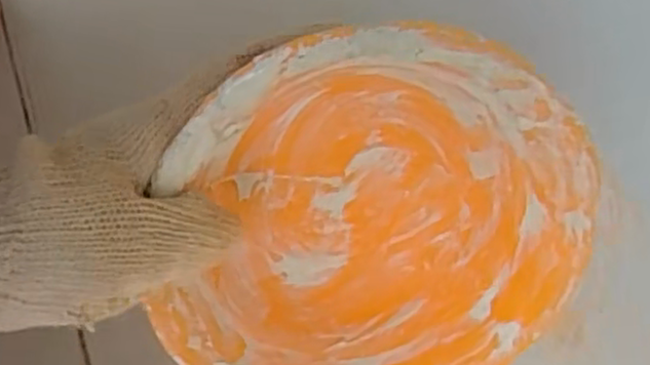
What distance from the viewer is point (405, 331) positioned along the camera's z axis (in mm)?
330

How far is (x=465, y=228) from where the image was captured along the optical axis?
1.072 ft

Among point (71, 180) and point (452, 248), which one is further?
point (452, 248)

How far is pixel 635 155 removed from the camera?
55.6 cm

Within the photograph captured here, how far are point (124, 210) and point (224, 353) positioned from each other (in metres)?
0.092

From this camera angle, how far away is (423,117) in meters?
0.306

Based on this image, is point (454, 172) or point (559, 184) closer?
point (559, 184)

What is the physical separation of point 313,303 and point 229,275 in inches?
1.76

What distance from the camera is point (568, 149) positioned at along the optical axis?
0.267 meters

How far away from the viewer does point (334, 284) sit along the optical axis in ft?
1.114

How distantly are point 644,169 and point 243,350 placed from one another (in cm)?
36.8

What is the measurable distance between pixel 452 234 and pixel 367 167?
0.048 metres

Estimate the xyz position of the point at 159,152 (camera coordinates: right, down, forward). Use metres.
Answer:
(-0.055, -0.010, 0.244)

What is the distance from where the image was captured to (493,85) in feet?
0.863

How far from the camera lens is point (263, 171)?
312 millimetres

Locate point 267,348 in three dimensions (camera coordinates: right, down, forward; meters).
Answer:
(-0.024, 0.069, 0.314)

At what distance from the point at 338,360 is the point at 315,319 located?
0.020 metres

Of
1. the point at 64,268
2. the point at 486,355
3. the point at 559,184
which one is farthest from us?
the point at 486,355

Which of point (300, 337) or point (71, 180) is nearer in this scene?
point (71, 180)

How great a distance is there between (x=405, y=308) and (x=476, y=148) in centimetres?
7.8

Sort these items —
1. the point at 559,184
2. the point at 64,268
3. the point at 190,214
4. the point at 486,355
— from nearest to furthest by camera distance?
the point at 64,268
the point at 190,214
the point at 559,184
the point at 486,355

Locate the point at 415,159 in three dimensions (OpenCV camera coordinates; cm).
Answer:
(3.8, -1.0, 32.1)

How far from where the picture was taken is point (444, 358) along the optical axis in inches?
12.60
